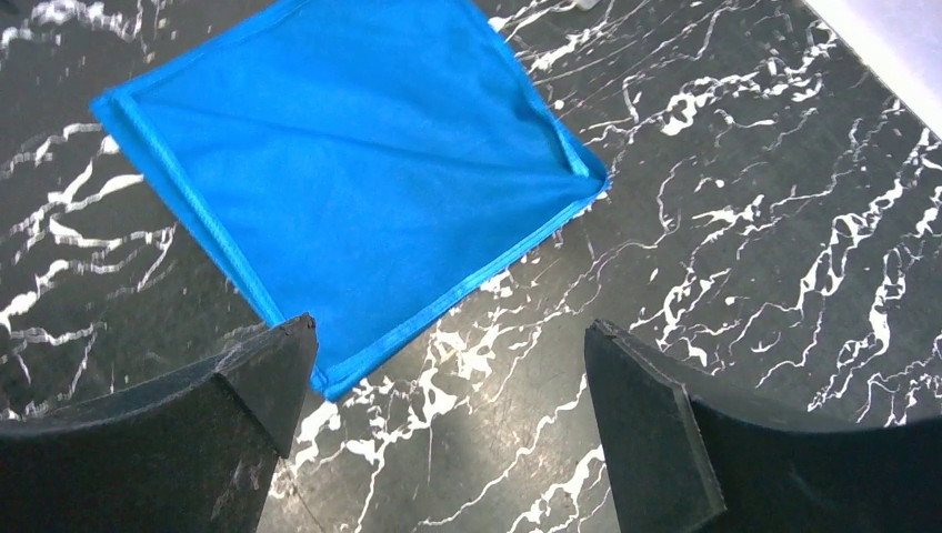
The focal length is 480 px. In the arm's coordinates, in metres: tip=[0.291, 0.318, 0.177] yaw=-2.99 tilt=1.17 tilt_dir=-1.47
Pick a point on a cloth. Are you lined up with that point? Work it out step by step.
Cloth: pixel (348, 143)
Going straight down, the gripper lands at: (426, 372)
Error right in the picture ≈ -0.055 m
Error up in the picture ≈ 0.149 m
Picture right, in the arm's axes = (cos(yaw), sin(yaw)) = (cos(-2.99), sin(-2.99)) = (-0.989, -0.151)
Picture up, in the arm's axes = (-sin(yaw), cos(yaw)) = (0.151, -0.989)
Move = error right × picture right + error up × picture up = -0.055 × (-0.989, -0.151) + 0.149 × (0.151, -0.989) = (0.077, -0.139) m
Goal = tip + move = (0.291, 0.318) + (0.077, -0.139) = (0.368, 0.179) m
Length of the move = √(0.077² + (-0.139)²) = 0.159 m
Lined up (within 0.02 m)? 0.159 ≥ 0.02, so no
